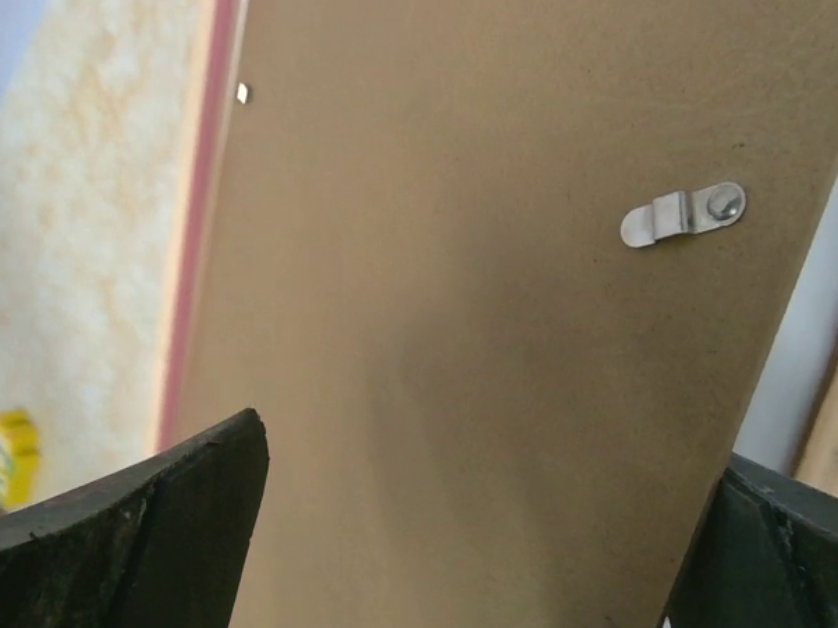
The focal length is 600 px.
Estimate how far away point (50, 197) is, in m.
0.443
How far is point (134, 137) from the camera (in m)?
0.378
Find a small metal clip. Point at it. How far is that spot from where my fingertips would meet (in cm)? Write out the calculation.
Where the fingertips would meet: pixel (449, 421), depth ≈ 14.9 cm
Small metal clip: pixel (700, 212), depth ≈ 11.4 cm
Ahead = object depth - fingertip depth = 11.4 - 14.9 = -3.5 cm
Right of the fingertips ≈ 4.9 cm
Down from the fingertips ≈ -4.4 cm
Straight-line distance = sqrt(ahead^2 + right^2 + down^2) = sqrt((-3.5)^2 + 4.9^2 + (-4.4)^2) = 7.5 cm
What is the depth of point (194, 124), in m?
0.344
